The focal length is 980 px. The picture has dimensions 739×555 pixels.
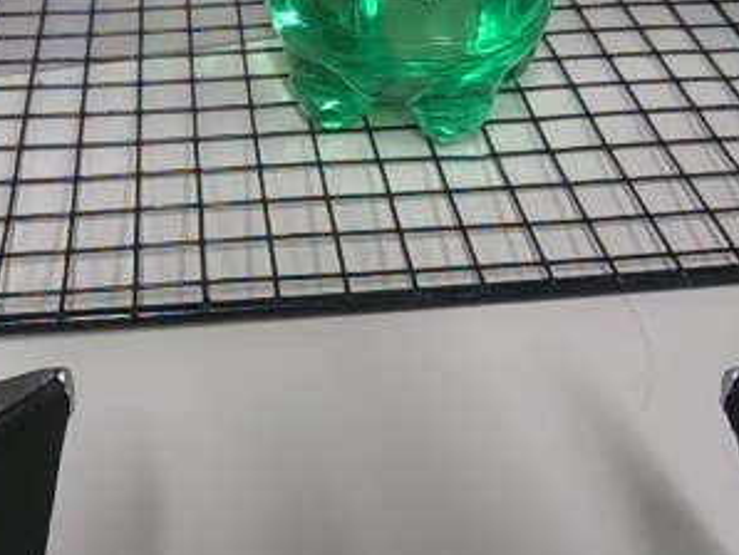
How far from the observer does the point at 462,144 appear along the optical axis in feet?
0.71

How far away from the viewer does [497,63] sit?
0.21 m

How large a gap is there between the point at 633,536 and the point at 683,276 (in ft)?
0.19

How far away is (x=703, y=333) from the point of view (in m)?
0.18

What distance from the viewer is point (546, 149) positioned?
0.711 ft

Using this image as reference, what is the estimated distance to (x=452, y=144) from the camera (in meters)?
0.22

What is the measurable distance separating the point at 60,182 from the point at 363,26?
7.0cm

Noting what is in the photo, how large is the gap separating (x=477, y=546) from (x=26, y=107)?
14.5 centimetres

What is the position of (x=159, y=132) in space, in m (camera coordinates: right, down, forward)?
(-0.046, -0.032, 0.217)

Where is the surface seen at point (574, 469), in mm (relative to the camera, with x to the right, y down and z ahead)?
(32, 30, 154)

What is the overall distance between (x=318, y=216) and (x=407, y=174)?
2.3cm

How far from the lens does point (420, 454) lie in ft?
0.51

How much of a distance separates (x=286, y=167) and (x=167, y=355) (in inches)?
2.28

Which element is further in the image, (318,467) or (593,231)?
(593,231)

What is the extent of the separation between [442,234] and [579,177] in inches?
1.40

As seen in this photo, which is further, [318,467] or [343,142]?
[343,142]

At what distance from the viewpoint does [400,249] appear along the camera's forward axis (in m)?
0.19

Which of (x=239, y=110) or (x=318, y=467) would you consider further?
(x=239, y=110)

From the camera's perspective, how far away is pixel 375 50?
0.20 meters

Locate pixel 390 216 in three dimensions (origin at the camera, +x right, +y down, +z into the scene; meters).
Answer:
(0.004, -0.012, 0.199)

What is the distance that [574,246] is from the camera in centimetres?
19.3
